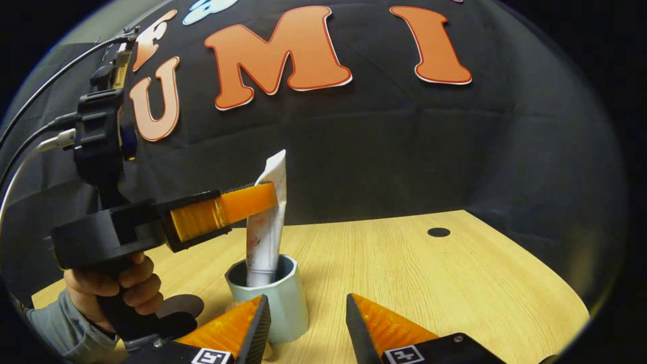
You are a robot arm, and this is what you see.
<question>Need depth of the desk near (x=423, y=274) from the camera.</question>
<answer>27.3 centimeters</answer>
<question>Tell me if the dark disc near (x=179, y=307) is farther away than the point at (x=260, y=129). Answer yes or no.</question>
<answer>no</answer>
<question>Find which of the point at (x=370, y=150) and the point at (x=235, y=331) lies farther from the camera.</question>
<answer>the point at (x=370, y=150)</answer>
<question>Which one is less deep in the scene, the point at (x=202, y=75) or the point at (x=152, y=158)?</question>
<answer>the point at (x=202, y=75)</answer>
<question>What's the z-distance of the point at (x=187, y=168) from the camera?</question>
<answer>56.9 centimeters</answer>
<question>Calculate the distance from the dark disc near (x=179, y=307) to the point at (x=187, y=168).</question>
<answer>48.1 centimeters</answer>
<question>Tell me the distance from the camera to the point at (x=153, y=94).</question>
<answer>49.4 centimeters</answer>
